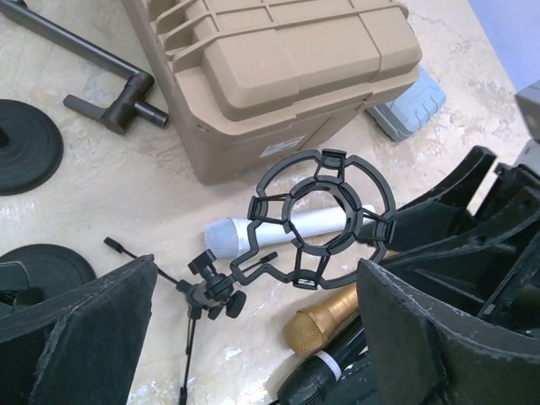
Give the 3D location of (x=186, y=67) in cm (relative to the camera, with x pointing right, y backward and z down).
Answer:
(-6.5, -28.2, -10.5)

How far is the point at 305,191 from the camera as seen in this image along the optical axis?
0.777ft

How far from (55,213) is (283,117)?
0.916ft

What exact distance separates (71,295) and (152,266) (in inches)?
1.72

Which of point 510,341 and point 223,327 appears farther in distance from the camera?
point 223,327

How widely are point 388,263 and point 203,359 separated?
0.844 feet

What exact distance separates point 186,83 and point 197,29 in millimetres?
40

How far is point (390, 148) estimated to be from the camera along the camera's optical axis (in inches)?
22.41

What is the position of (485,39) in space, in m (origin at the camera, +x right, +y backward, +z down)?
(0.442, -0.730, -0.335)

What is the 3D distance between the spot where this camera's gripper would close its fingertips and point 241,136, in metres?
0.163

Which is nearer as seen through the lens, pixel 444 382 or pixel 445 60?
pixel 444 382

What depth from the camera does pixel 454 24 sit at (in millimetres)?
712

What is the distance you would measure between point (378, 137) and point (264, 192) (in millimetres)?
373

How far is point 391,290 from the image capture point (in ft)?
0.346

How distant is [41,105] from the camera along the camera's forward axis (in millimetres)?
427

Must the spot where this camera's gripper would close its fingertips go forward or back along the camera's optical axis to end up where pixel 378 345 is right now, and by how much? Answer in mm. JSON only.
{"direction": "back", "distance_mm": 33}

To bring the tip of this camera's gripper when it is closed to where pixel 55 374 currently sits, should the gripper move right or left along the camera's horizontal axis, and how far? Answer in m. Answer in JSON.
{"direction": "left", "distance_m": 0.041}

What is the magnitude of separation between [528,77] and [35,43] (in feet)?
2.762

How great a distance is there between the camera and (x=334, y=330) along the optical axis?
0.427 meters

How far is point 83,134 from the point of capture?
1.421ft

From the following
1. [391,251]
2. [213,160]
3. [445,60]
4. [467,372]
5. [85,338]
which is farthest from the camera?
[445,60]

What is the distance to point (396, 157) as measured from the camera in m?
0.568

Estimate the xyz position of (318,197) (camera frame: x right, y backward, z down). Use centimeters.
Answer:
(6.8, -50.5, -0.6)

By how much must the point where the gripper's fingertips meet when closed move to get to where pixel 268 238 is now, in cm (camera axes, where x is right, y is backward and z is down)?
(0.4, -28.5, 1.7)

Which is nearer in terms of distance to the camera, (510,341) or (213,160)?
(510,341)

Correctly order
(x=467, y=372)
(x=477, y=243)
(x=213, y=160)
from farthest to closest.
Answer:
1. (x=213, y=160)
2. (x=477, y=243)
3. (x=467, y=372)

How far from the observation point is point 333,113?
13.51 inches
